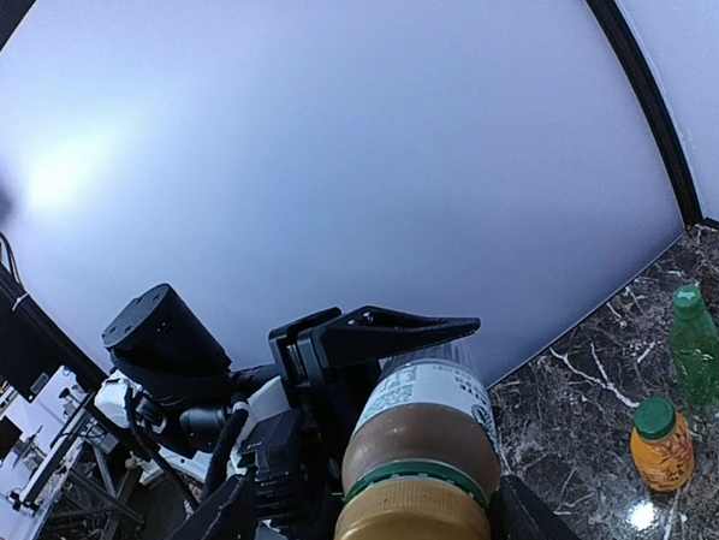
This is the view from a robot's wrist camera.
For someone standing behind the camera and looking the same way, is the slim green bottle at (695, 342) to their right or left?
right
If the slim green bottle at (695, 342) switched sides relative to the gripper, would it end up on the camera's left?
yes
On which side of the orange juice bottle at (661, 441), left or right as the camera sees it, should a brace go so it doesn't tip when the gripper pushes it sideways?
right
